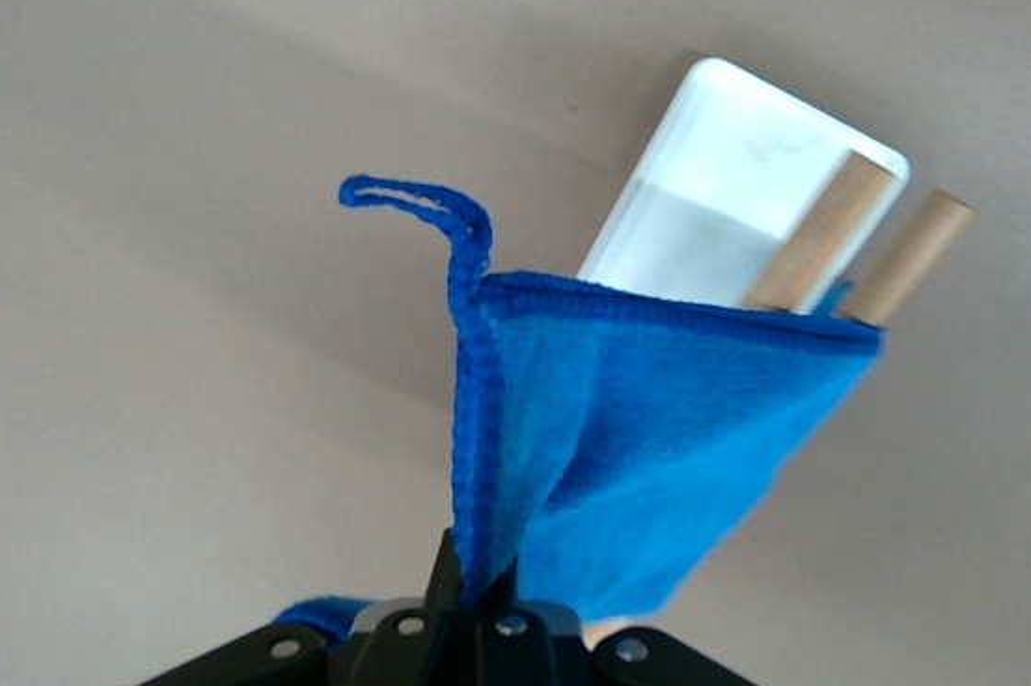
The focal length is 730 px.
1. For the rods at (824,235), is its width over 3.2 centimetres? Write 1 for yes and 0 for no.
0
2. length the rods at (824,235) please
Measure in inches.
1.9 inches or so.
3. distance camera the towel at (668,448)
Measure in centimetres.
Roughly 20.5 centimetres from the viewpoint.
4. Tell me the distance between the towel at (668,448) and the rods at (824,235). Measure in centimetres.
Around 7.4 centimetres, point to point.
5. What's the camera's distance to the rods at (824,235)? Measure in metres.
I'd say 0.202 metres.
